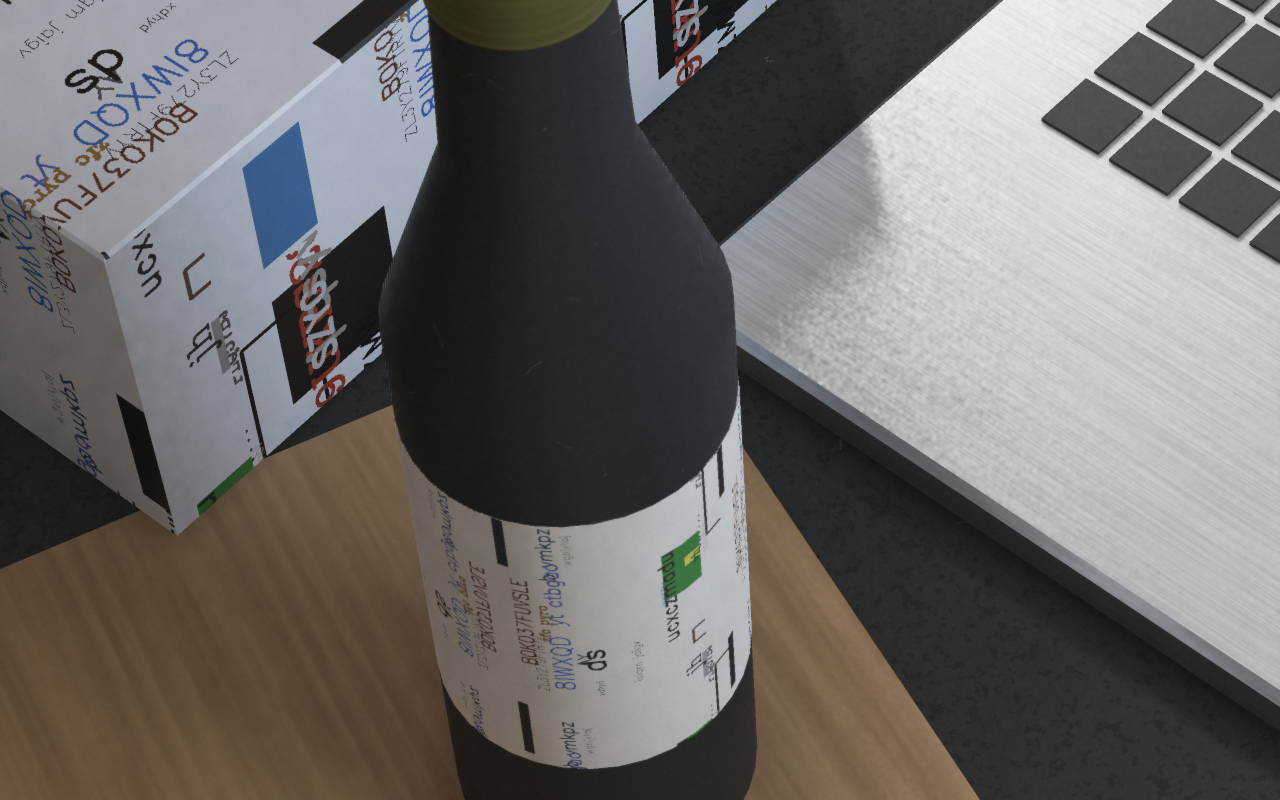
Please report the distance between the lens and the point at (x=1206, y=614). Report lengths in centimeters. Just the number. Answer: 69.4
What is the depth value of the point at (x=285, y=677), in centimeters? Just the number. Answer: 71.0
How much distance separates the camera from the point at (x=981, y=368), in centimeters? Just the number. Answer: 73.6
